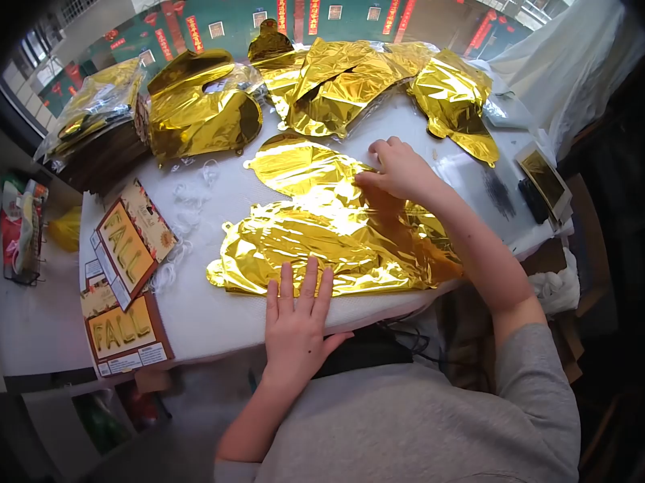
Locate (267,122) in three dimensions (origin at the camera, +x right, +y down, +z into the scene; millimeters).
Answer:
(-102, -220, 414)

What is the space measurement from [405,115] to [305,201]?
29.0cm

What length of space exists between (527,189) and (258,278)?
0.577 m

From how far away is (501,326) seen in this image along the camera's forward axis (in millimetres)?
267

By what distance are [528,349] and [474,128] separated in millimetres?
467

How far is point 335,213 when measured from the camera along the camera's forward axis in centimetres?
37.7

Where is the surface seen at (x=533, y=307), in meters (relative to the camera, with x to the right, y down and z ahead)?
(0.290, 0.087, 0.240)

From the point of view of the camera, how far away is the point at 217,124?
0.361 m

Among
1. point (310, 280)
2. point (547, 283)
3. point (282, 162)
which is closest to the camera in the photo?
point (310, 280)

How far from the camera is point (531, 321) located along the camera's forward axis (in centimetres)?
23.1

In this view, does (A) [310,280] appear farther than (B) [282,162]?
No

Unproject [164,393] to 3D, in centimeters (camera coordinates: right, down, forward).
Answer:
(-69.1, 62.8, 74.8)

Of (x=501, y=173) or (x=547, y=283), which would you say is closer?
(x=501, y=173)

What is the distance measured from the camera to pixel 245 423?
0.271 metres

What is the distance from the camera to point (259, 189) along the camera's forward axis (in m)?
0.383

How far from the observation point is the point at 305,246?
1.187 feet

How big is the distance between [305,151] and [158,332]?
1.246ft

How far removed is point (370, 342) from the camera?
0.461 metres

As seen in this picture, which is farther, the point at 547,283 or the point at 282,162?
the point at 547,283

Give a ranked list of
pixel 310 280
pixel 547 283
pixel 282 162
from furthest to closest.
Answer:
pixel 547 283 > pixel 282 162 > pixel 310 280

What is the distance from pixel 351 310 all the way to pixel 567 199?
65.9 centimetres

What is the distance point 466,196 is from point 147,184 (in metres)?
0.595

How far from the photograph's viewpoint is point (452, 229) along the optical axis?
29.4cm
